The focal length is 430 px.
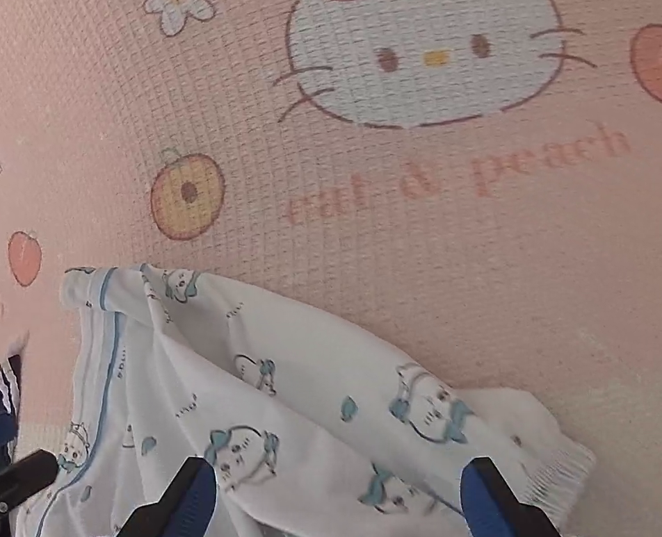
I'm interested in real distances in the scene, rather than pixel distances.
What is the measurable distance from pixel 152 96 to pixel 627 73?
1.044 ft

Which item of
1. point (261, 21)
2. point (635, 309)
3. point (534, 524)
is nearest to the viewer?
point (534, 524)

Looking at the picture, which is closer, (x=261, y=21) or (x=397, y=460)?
(x=397, y=460)

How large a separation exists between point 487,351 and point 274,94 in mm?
200

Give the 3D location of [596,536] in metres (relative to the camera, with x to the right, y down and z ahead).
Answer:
(0.115, 0.110, 0.131)

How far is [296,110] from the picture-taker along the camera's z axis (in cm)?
26.2

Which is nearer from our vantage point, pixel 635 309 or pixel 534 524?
pixel 534 524

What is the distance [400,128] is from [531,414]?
0.578ft

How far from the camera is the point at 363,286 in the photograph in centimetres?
23.8

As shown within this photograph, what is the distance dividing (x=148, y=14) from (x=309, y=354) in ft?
0.842

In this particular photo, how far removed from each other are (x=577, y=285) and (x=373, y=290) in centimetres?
10.9

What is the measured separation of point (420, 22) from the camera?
0.723ft

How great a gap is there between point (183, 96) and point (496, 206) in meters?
0.219

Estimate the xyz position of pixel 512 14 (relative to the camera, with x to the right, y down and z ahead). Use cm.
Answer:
(10.2, -15.5, 20.4)

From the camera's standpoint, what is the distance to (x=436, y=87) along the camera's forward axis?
0.772 feet

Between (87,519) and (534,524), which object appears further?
(87,519)

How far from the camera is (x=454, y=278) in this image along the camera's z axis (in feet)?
0.717

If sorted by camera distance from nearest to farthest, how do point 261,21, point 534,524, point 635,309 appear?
point 534,524 → point 635,309 → point 261,21

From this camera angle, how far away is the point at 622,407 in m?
0.152

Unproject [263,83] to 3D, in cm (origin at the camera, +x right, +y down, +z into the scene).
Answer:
(-4.3, -12.1, 25.8)

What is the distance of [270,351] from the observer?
228 mm

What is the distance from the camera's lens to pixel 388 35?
0.228 metres

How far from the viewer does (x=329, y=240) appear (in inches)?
10.24
